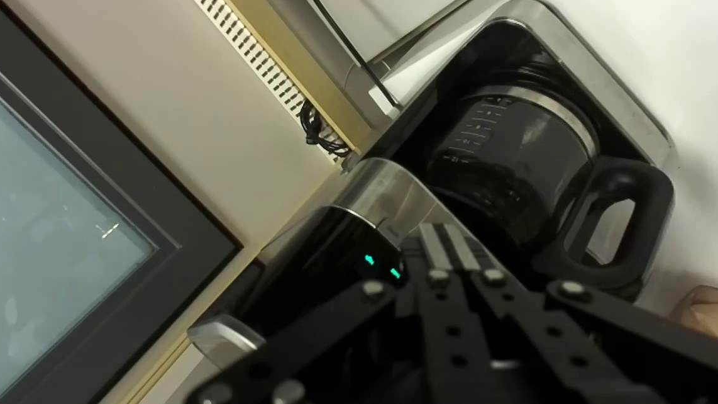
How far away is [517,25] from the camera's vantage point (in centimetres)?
38.5

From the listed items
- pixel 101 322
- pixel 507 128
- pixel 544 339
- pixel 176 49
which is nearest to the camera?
pixel 544 339

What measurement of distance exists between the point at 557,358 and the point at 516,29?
14.04 inches

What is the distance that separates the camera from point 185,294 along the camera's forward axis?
59.8 centimetres

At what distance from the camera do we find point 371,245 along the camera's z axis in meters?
0.253

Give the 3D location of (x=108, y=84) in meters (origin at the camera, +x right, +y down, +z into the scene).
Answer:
(-0.313, -0.147, 0.576)

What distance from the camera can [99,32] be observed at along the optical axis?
1.892 feet

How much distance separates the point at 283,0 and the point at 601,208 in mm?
560

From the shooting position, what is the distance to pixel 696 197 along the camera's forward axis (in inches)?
17.03

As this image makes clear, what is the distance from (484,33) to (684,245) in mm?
302

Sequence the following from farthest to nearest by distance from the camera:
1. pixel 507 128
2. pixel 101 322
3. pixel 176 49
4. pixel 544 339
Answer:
pixel 176 49, pixel 101 322, pixel 507 128, pixel 544 339

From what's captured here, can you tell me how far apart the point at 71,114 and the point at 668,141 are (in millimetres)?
627

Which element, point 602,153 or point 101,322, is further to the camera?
point 101,322

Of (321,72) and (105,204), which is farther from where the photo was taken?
(321,72)

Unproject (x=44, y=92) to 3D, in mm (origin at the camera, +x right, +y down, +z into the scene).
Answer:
(-365, -127, 536)

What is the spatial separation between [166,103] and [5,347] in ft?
1.137

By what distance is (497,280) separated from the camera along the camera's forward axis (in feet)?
0.420

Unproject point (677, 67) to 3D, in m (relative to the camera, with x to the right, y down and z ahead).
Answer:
(0.251, -0.106, 0.367)

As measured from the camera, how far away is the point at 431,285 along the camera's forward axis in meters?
0.126

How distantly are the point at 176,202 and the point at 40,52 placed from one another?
0.228 m

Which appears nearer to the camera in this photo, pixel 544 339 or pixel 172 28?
pixel 544 339

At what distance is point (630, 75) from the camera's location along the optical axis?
15.37 inches

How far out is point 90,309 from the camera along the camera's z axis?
0.580 meters
